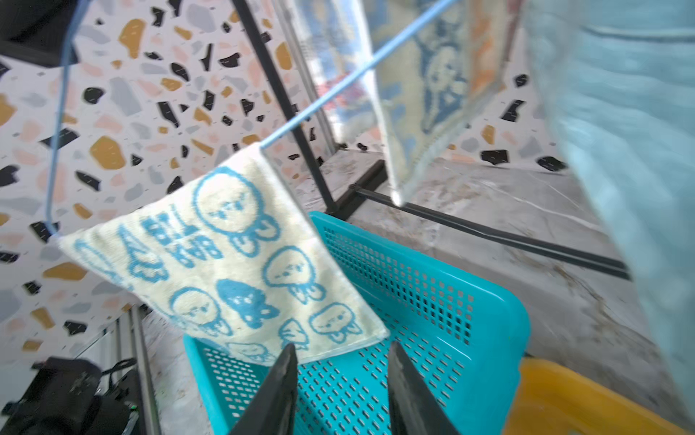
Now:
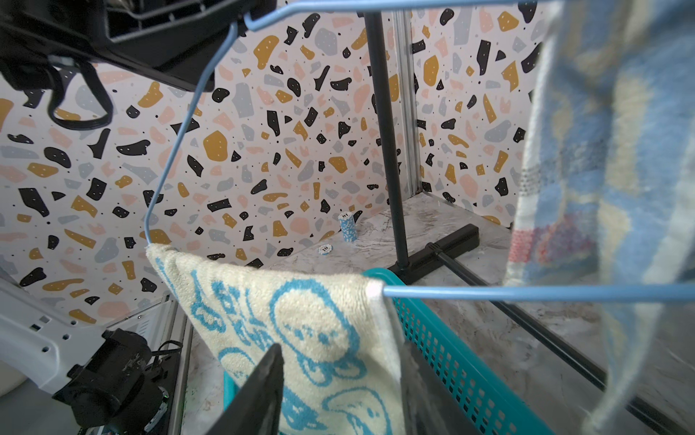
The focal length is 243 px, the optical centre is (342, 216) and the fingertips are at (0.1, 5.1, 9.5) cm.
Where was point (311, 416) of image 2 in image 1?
[260, 298]
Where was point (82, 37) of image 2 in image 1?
out of view
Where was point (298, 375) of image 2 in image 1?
[235, 257]
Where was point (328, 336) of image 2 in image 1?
[240, 201]
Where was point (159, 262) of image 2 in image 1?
[80, 242]
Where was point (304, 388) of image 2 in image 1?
[244, 268]
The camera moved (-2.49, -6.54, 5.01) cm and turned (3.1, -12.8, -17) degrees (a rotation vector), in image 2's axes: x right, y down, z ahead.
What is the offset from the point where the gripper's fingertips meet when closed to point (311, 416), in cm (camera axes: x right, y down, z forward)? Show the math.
In image 1: (260, 298)
Lens distortion: small
Without the rotation = (260, 298) rotated by (-3.1, 12.8, 17) degrees = (294, 289)
Shift in y = 289 - 416 = -127 px
Pixels from centre = 289 - 216 = 73 px
Depth = (focal length * move down - pixels from centre * move ahead) / shift = (243 * (-6.54) - 73 * 5.01) / (-127) = (-1589.22 - 365.73) / (-127) = -1954.95 / (-127) = 15.4 cm
Right of the camera: about -1.9 cm
Down from the camera: about 11.8 cm
From the fingertips = (right, down, depth) - fingertips = (-1.9, 11.8, 15.4) - (0.1, 5.1, 9.5) = (-2.0, 6.7, 5.9) cm
If I closed now, would that point be between the fingertips? no
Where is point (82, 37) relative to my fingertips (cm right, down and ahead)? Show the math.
In image 1: out of view, so can't triangulate
Depth by eye: about 12.1 cm
Right of the camera: about -13.0 cm
Down from the camera: about -8.3 cm
From the fingertips = (right, down, depth) - fingertips = (-13.0, -8.3, 12.1) - (0.1, 5.1, 9.5) = (-13.1, -13.4, 2.6) cm
If I closed now, would that point be between the fingertips? no
